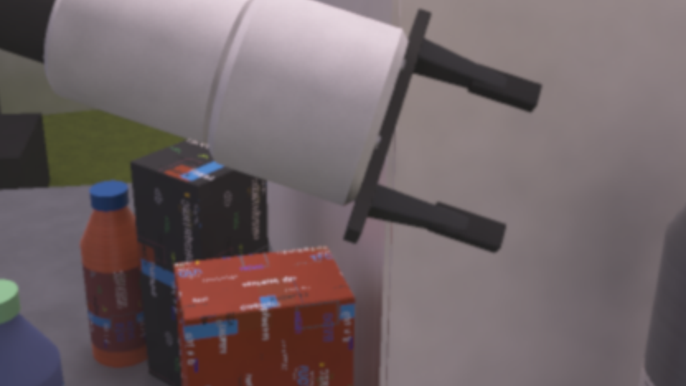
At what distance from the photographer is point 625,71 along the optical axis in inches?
18.21

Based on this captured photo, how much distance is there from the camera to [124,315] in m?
0.693

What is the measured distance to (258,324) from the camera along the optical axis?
46.3cm

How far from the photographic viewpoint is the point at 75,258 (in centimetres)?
87.8

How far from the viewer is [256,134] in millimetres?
316

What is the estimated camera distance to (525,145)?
466 mm

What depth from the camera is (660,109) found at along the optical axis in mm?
478
